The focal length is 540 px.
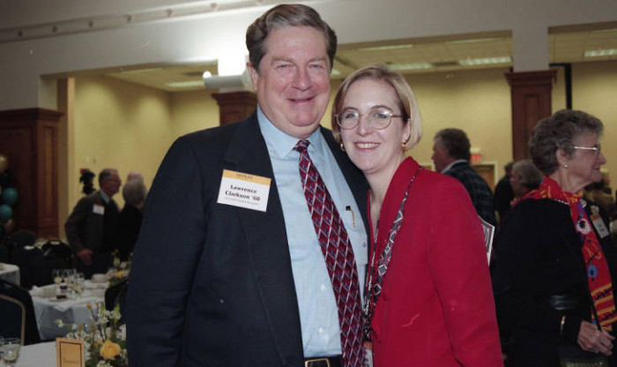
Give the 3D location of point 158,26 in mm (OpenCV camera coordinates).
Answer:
(-2376, -2473, 8562)

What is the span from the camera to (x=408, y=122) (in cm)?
164

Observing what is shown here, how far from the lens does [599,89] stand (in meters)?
12.4

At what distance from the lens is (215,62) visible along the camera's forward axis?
844cm

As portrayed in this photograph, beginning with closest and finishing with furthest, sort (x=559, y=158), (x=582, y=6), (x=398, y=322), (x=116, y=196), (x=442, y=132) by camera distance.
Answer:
(x=398, y=322), (x=559, y=158), (x=442, y=132), (x=582, y=6), (x=116, y=196)

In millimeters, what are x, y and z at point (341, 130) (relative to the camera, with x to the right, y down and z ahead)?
(102, -165, 1672)

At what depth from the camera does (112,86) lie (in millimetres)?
12758

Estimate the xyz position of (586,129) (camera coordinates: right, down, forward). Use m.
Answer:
(1.24, -0.24, 2.42)

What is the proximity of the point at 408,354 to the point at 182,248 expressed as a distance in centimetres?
64

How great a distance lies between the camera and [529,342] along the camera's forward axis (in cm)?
232

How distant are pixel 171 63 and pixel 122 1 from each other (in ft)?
4.33

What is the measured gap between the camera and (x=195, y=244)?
1.45 metres

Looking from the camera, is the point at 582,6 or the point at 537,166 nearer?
the point at 537,166

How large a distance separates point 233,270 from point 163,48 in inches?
306

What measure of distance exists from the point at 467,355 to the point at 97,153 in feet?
39.4

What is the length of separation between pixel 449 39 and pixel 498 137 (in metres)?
6.23

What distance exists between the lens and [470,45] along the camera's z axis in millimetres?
10500

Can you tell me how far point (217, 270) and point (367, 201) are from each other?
1.87 ft

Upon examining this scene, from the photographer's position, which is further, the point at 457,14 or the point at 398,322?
the point at 457,14

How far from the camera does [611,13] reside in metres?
6.73

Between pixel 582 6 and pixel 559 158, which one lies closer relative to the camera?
pixel 559 158

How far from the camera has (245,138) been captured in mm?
1609

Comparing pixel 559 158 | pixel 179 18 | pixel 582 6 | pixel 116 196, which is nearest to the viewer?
pixel 559 158
